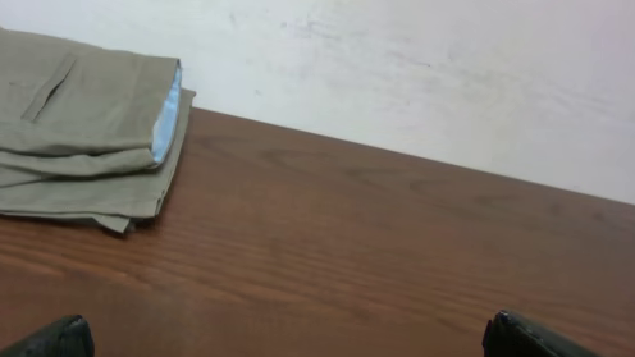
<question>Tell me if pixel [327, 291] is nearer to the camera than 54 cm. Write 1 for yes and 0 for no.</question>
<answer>1</answer>
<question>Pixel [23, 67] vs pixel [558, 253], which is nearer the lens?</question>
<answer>pixel [23, 67]</answer>
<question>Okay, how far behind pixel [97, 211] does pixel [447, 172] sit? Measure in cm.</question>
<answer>32.3 cm</answer>
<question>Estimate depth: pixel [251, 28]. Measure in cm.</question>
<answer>54.0 cm</answer>
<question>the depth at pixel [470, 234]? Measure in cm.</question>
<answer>51.1 cm</answer>
